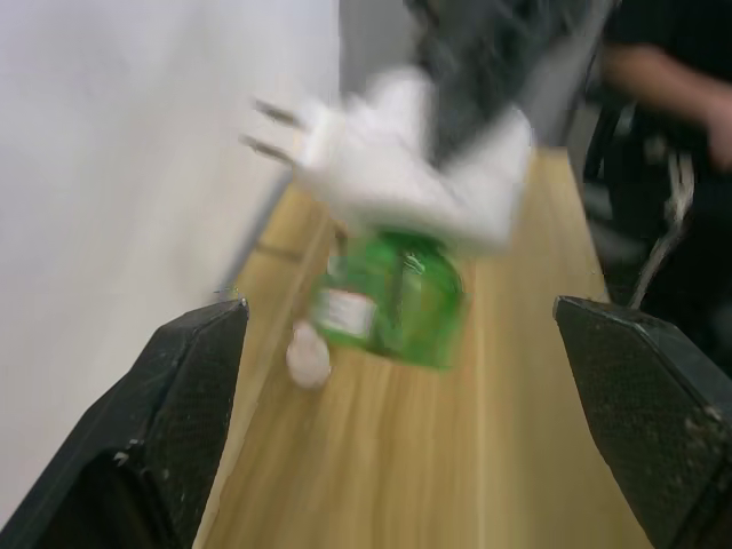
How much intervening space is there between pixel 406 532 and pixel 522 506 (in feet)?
0.21

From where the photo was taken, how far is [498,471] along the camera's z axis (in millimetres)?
256

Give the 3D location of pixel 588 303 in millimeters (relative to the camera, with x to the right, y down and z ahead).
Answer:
(48, 7, 97)

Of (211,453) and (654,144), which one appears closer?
(211,453)

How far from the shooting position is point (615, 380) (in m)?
0.08

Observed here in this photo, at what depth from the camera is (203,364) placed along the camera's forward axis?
0.247 ft

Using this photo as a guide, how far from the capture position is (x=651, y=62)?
2.796ft

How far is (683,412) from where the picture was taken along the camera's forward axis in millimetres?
63

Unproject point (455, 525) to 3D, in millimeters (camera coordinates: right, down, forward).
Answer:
(48, 133, 234)

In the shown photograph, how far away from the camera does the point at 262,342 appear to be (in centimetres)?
31.4

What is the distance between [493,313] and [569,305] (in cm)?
24.7

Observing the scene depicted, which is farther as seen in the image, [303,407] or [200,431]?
[303,407]

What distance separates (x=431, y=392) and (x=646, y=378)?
22.8cm

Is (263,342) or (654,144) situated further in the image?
(654,144)

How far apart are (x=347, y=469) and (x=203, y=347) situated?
0.666 ft

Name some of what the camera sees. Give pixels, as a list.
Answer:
- bottle [395, 300]
- heater [412, 172]

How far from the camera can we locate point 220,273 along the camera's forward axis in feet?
1.15

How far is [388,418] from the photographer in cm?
27.6
